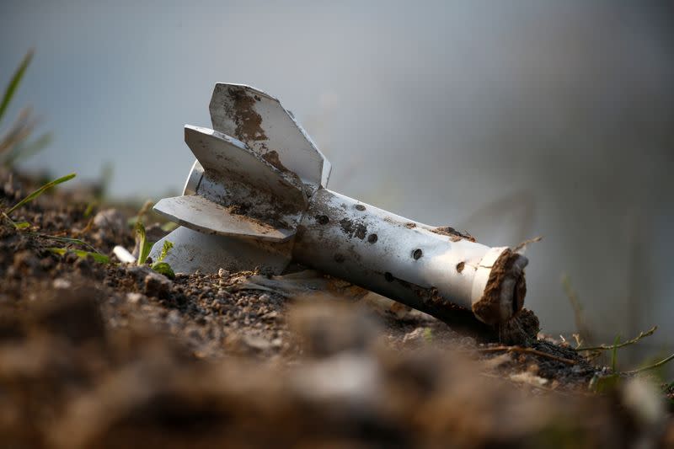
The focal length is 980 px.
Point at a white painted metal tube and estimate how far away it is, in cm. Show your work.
Pixel: (409, 259)
Endpoints: (301, 224), (523, 296)
Span in the image = √((523 − 301)² + (296 − 224)²) = 233 px
Physical span ≈ 13.4 cm
Distance = focal length × physical span ÷ span in the image = 980 × 13.4 ÷ 233 = 56.4 cm
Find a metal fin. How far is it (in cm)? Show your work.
Pixel: (216, 218)
Endpoints: (156, 205), (291, 237)
Span in the image = √((291 − 156)² + (237 − 205)²) = 139 px
Physical span ≈ 8.0 cm
Distance = focal length × physical span ÷ span in the image = 980 × 8.0 ÷ 139 = 56.4 cm
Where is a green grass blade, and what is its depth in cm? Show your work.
Pixel: (41, 191)
Endpoints: (7, 211), (73, 173)
Span in the image = √((73 − 7)² + (211 − 173)²) = 76 px
Physical span ≈ 4.3 cm
Distance = focal length × physical span ÷ span in the image = 980 × 4.3 ÷ 76 = 55.4 cm
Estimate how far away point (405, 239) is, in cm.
56.3
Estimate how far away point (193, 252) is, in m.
0.591
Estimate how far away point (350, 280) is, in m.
0.579
